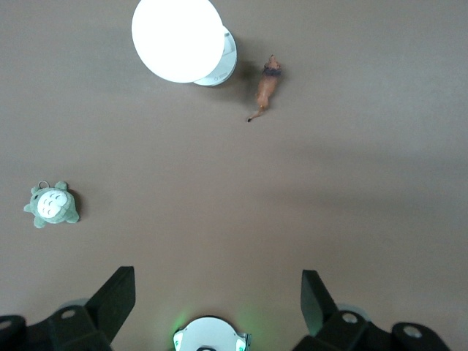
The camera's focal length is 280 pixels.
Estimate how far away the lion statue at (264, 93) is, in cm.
57.4
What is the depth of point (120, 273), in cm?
14.0
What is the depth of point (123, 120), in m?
0.60
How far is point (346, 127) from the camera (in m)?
0.60
